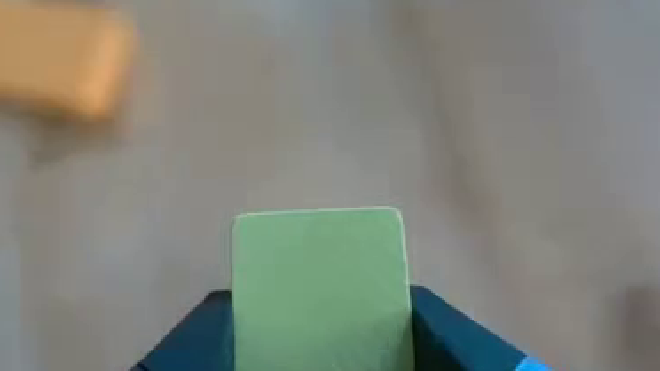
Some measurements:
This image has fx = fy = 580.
[request] How far from the camera would you say the yellow-green cube at (320,299) is? No need to be exact. Reply in plain English.
[reply] Its depth is about 98 millimetres.
[request] Tell me the distance from the camera to the loose orange bar at (25,55). No need to be exact. Reply in plain English.
[reply] Somewhere near 162 millimetres.
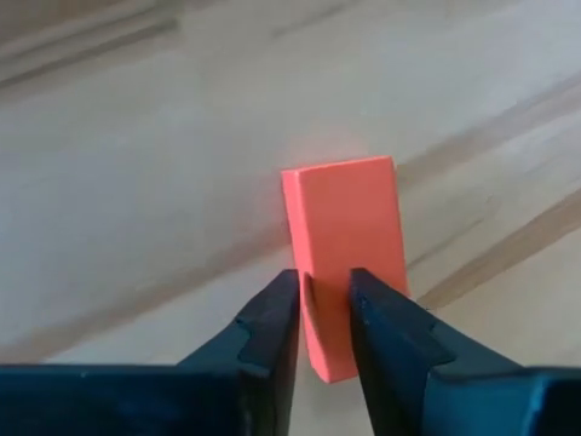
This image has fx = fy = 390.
[request] How far from the camera would you say point (561,79) is? No need to be exact. Reply in plain English.
[reply] Its depth is about 129 millimetres.
[request] Tell me the distance from the camera to point (320,34). No need to be exact. Reply in plain English.
[reply] Somewhere near 106 millimetres.
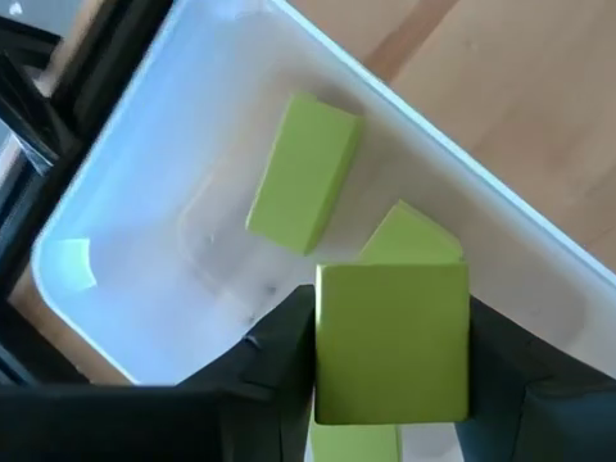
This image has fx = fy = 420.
[request] How far from the camera would you say point (141,130) is? No need to be exact. Reply in plain English.
[reply] Its depth is about 144 millimetres.
[request] Tell me the distance from the camera to the yellow-green cube block at (390,336). No need to be exact. Reply in plain English.
[reply] Somewhere near 74 millimetres.
